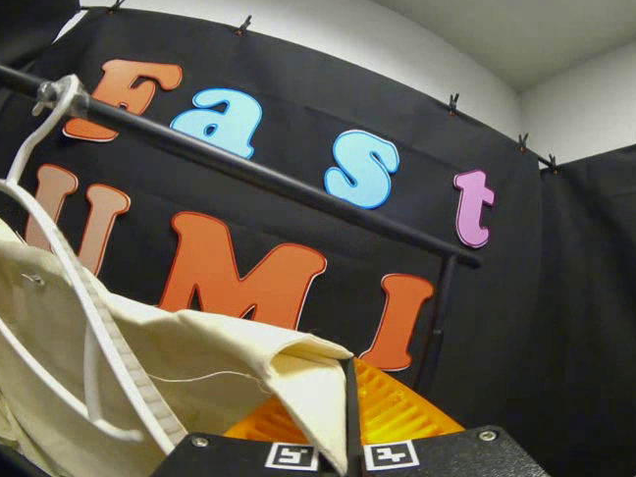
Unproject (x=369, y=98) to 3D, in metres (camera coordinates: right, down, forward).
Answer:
(0.160, -0.498, 0.888)

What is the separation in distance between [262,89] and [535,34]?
6.184 feet

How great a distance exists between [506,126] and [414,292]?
1.672 metres

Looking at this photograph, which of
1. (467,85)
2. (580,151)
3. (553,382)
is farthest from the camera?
(467,85)

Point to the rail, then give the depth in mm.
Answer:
[255,178], 227 mm

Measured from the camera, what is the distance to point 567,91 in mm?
1337

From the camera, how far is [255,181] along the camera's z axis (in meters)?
0.228

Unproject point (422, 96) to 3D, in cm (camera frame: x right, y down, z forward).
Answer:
(36.2, -55.6, 94.5)

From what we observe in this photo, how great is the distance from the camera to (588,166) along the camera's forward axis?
86.0cm

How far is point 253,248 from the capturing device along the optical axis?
0.774 meters

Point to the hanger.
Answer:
(39,232)

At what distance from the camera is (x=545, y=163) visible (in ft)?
3.392

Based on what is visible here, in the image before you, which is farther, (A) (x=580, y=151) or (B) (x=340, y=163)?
(A) (x=580, y=151)

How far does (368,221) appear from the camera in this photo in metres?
0.274

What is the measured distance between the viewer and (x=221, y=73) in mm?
769

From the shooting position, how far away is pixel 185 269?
72.3cm

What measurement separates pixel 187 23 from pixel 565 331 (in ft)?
5.799

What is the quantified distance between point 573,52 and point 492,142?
1.437 meters
